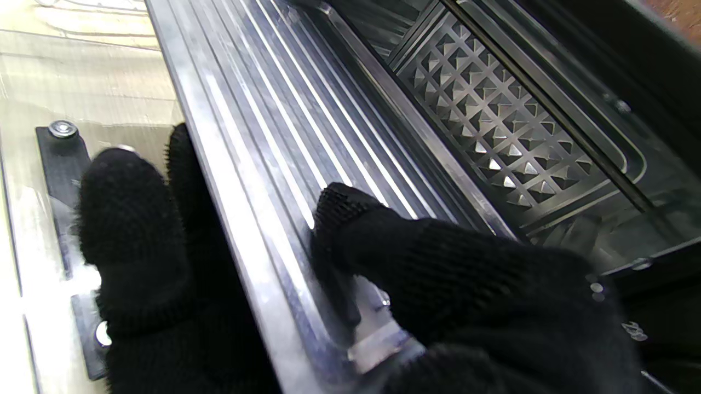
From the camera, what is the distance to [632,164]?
0.201 metres

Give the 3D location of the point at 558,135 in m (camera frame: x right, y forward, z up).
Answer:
(0.177, 0.239, 0.048)

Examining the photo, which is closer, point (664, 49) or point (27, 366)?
point (664, 49)

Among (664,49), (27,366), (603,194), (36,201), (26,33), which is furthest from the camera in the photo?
(603,194)

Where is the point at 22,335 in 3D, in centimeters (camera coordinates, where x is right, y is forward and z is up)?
(-12.5, 11.6, -5.6)

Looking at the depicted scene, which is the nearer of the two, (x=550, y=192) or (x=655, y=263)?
(x=655, y=263)

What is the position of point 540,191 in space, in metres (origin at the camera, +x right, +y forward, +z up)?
(0.175, 0.257, 0.004)

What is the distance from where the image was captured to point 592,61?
101 millimetres

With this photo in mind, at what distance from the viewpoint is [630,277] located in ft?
0.333

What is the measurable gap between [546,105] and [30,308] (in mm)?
336

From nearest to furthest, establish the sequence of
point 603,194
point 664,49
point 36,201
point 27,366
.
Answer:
1. point 664,49
2. point 27,366
3. point 36,201
4. point 603,194

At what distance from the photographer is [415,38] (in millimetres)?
312

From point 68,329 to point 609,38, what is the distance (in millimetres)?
229

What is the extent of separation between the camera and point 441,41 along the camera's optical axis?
298mm

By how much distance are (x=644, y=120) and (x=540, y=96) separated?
6.35 inches

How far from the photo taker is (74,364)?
0.392ft

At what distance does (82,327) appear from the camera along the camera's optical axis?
12.7cm

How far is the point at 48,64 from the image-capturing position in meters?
0.184

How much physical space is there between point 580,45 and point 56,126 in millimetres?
231

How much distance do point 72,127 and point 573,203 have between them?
342 millimetres

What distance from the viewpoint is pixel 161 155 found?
193mm

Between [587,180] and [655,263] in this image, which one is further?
[587,180]

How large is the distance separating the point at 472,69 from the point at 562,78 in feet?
0.254
